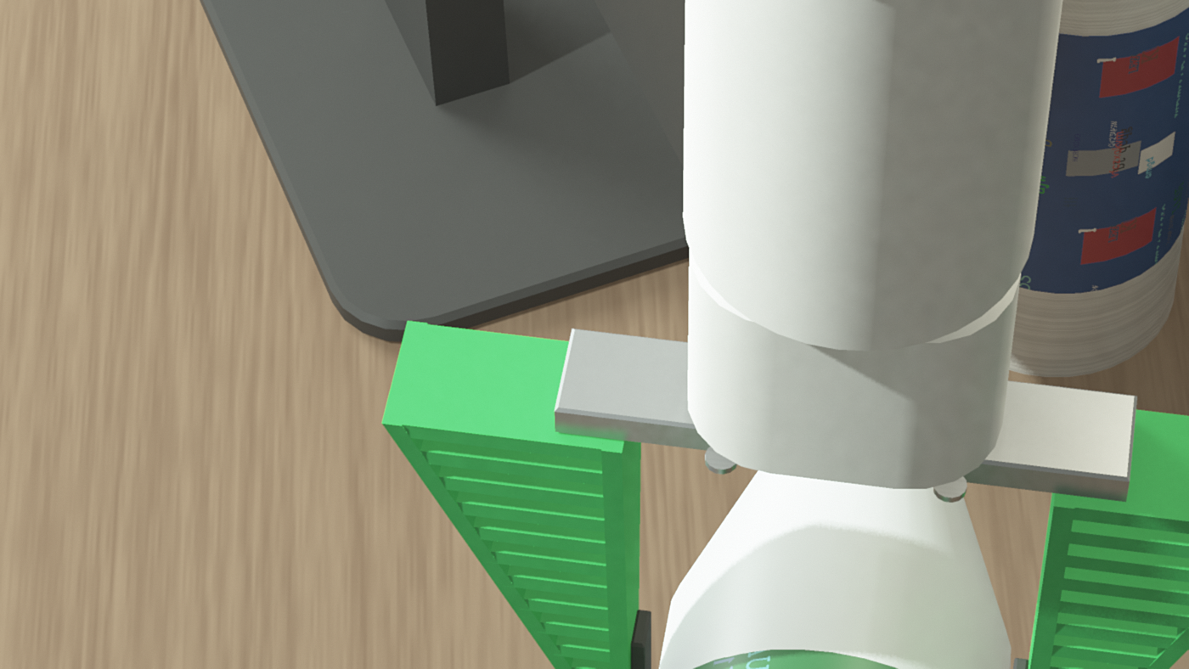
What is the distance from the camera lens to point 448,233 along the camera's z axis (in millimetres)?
1135

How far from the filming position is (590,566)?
583 millimetres

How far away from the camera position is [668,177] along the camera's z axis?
45.13 inches

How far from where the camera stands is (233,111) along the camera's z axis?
1.183m

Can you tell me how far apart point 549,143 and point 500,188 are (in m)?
0.024

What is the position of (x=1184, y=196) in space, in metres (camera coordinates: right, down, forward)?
(0.172, -0.040, 1.071)

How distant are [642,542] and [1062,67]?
19.0 cm

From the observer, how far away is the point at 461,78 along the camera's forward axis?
45.77 inches

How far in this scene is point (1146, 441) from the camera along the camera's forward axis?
554mm

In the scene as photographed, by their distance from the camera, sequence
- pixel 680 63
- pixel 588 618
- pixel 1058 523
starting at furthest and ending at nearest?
pixel 680 63
pixel 588 618
pixel 1058 523

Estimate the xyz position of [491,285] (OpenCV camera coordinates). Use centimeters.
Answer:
(-3.1, -1.5, 112.2)

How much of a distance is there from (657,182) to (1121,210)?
0.163 meters

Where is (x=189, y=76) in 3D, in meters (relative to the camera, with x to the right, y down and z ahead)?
(-0.131, -0.084, 1.193)

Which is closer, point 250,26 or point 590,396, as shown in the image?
point 590,396

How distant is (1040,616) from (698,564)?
79mm

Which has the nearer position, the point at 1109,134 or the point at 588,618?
the point at 588,618

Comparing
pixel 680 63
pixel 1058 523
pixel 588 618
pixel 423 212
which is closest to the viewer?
pixel 1058 523

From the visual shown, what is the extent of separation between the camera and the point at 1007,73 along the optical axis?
46.9 cm

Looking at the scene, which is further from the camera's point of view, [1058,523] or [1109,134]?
[1109,134]

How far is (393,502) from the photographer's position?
108.5cm

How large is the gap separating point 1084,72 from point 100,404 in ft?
1.040

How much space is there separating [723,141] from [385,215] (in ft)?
2.167

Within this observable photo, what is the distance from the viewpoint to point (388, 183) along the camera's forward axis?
114.8 centimetres
